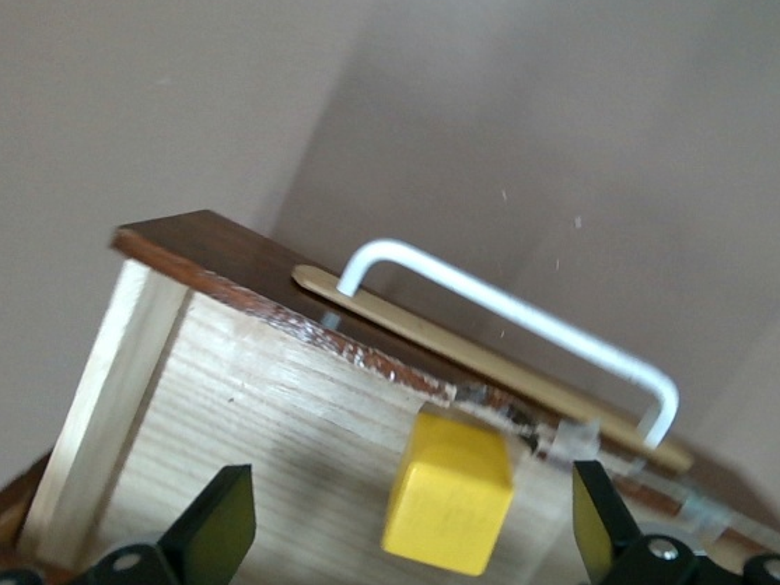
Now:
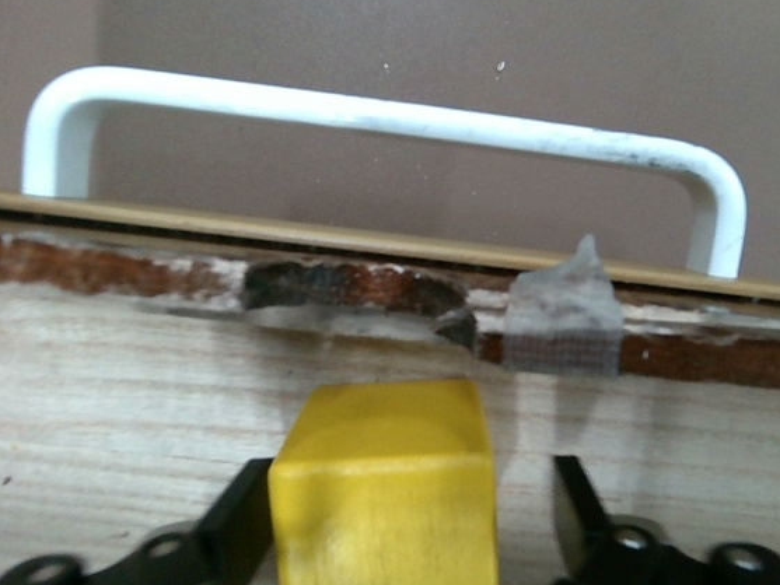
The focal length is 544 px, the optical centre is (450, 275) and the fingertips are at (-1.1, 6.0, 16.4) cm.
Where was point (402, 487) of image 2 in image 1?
[468, 491]
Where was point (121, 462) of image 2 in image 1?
[295, 412]
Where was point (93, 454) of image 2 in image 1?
[282, 403]
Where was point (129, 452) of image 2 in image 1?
[302, 409]
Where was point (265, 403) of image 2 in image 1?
[388, 410]
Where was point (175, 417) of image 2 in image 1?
[335, 400]
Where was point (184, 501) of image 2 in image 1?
[320, 445]
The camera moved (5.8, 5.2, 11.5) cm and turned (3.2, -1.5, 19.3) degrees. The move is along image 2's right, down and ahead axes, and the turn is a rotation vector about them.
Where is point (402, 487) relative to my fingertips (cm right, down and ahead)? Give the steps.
Same point in image 1: (468, 491)
Lens distortion: small
Without the rotation = (468, 491) rotated by (-3.2, 1.5, -19.3) degrees = (560, 506)
Parallax in x = 560 - 402 = 158 px
Pixels from centre = 560 - 450 = 110 px
Depth = (focal length × move right - pixels from centre × move ahead) / parallax = (544 × 5.8 - 110 × 11.5) / 158 = (3155.2 - 1265) / 158 = 1890.2 / 158 = 12.0 cm
Right of the camera = (x - centre x) × depth / focal length = (402 - 450) × 12.0 / 544 = -1.1 cm
Down from the camera = (y - centre y) × depth / focal length = (487 - 275) × 12.0 / 544 = 4.7 cm
From the fingertips = (right, down, depth) - fingertips = (-1.1, 4.7, 12.0) - (-1.1, 6.0, 16.4) = (0.0, -1.3, -4.4) cm
Is that point where the fingertips would close? maybe
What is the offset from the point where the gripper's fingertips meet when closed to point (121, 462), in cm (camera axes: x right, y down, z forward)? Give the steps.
Same point in image 1: (295, 412)
Lens distortion: small
Without the rotation = (295, 412) rotated by (-3.2, 1.5, -19.3) degrees = (367, 485)
Parallax in x = 367 - 121 = 246 px
Pixels from centre = 367 - 450 = -83 px
Depth = (focal length × move right - pixels from centre × move ahead) / parallax = (544 × 5.8 - (-83) × 11.5) / 246 = (3155.2 - (-954.5)) / 246 = 4109.7 / 246 = 16.7 cm
Right of the camera = (x - centre x) × depth / focal length = (121 - 450) × 16.7 / 544 = -10.1 cm
Down from the camera = (y - centre y) × depth / focal length = (462 - 275) × 16.7 / 544 = 5.7 cm
From the fingertips = (right, down, depth) - fingertips = (-10.1, 5.7, 16.7) - (-1.1, 6.0, 16.4) = (-9.0, -0.3, 0.3) cm
Is that point where the fingertips would close? no
